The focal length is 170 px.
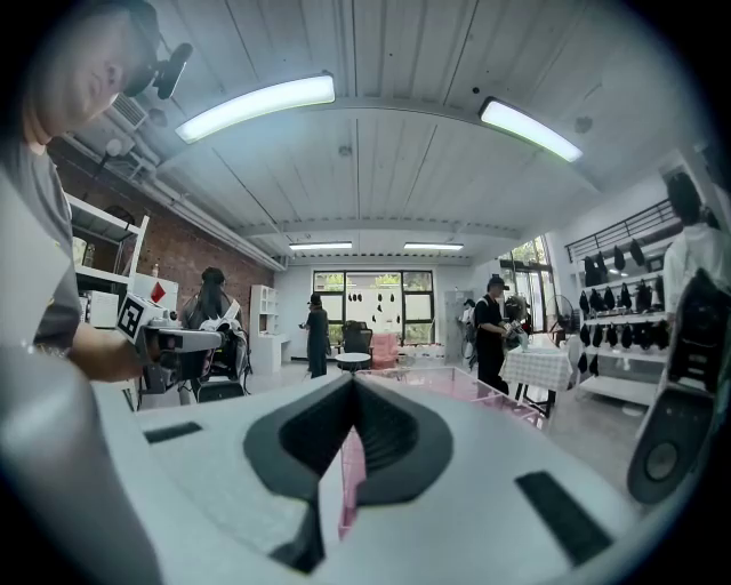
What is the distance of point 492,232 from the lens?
284.1 cm

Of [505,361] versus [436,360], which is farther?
[436,360]

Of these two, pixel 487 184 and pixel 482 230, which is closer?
pixel 487 184

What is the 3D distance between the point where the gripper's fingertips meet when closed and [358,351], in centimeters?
310.4

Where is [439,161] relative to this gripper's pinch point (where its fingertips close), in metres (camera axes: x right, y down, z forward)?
(0.899, -1.500, 1.446)

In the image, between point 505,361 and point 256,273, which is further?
point 256,273

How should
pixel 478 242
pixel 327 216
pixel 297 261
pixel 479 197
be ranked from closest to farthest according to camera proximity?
pixel 479 197 < pixel 327 216 < pixel 478 242 < pixel 297 261

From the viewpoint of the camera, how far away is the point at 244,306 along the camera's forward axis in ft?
10.903

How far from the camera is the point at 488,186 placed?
178.8 centimetres

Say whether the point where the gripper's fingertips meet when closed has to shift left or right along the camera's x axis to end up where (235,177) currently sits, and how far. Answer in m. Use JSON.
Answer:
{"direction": "left", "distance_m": 1.516}

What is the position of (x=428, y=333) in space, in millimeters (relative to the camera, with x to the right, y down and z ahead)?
(1820, 1069, 4246)

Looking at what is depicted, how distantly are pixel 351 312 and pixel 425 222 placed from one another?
270.3 centimetres

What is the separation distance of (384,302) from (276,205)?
3200 mm

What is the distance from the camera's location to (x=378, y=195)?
2238mm

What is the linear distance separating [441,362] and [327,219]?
4.096 meters

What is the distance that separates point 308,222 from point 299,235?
696mm

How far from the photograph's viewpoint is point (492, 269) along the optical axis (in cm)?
441.4

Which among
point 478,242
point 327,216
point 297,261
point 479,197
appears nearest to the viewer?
point 479,197

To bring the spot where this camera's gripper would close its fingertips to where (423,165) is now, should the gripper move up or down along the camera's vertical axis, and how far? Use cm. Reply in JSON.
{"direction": "up", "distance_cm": 148.5}

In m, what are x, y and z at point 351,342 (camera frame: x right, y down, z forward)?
(-0.141, 0.938, 3.148)

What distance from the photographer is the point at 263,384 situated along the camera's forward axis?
8.895 feet

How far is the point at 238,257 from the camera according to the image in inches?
121.22

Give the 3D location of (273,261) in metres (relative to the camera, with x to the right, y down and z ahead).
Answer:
(-1.971, -0.715, 3.743)

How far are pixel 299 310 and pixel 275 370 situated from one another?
5.174ft

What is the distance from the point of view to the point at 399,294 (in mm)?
4375

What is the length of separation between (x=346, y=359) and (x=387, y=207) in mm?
2323

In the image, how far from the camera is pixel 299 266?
173.79 inches
